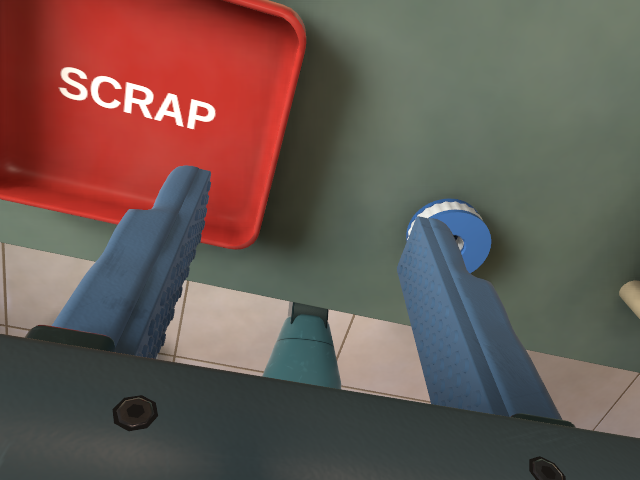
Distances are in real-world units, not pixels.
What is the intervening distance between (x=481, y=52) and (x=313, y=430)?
8.09 inches

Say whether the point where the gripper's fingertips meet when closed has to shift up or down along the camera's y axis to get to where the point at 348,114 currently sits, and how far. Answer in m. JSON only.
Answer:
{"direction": "up", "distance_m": 0.053}

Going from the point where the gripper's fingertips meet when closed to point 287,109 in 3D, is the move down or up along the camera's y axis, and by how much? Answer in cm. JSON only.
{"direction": "up", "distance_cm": 4.9}

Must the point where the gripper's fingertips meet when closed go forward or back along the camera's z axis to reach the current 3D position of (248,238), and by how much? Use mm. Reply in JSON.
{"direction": "forward", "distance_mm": 92}

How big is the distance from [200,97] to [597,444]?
0.665ft

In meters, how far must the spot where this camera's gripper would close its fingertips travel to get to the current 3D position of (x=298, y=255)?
0.122

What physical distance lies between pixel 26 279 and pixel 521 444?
58.66 inches

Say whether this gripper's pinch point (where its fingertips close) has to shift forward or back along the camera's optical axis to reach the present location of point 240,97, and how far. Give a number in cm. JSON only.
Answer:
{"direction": "forward", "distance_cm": 7.4}

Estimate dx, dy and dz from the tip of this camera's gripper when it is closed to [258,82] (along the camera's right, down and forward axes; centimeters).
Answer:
(-2.4, -6.4, 7.1)

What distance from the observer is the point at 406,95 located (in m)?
0.231

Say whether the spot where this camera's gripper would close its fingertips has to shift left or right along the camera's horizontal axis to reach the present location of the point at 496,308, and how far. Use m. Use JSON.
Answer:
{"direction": "right", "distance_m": 0.044}

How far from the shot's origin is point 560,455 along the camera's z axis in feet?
0.219

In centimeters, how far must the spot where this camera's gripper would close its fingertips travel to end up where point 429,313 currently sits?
4.6

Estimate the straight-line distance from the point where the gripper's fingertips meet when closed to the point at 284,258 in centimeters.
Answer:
12.4

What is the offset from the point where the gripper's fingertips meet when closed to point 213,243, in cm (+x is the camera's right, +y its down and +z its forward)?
(-4.8, 0.7, 9.1)

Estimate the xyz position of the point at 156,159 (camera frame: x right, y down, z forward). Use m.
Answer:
(-0.077, -0.038, 0.241)

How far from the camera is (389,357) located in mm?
1502

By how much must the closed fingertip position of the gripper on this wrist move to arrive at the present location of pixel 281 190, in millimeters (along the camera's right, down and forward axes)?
(-16, -19, 101)

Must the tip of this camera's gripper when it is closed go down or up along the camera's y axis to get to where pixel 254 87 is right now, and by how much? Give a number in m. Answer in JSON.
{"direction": "up", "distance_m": 0.062}

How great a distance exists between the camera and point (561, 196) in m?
0.260
